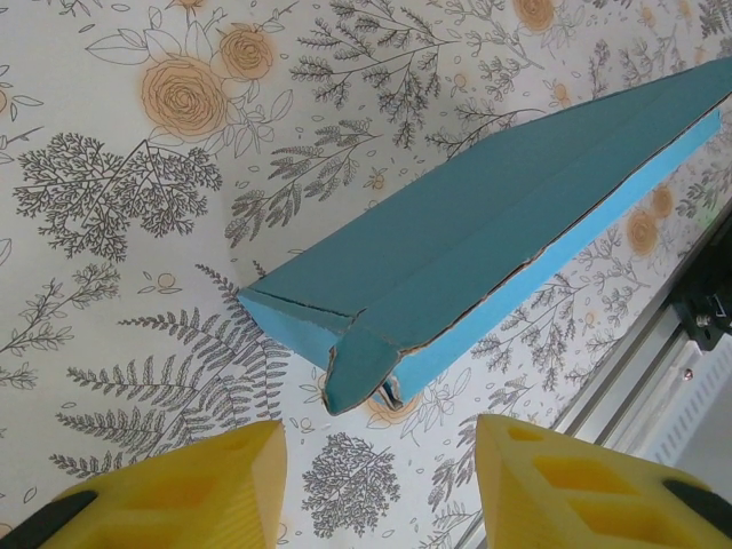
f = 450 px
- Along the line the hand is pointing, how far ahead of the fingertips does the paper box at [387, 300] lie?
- 36mm.
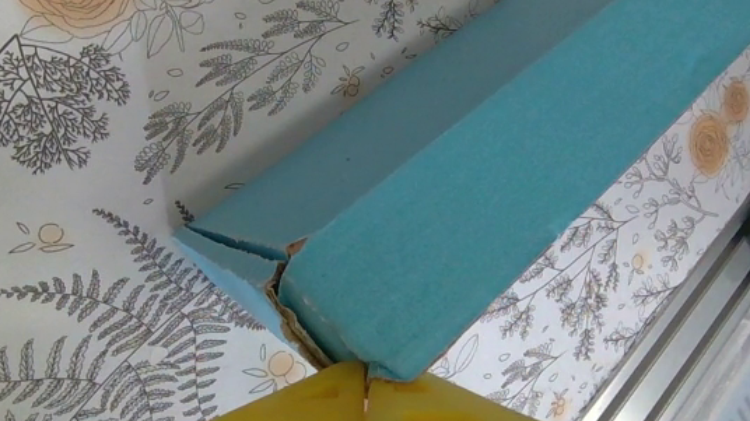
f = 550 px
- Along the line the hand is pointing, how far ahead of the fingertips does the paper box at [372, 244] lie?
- 9mm.
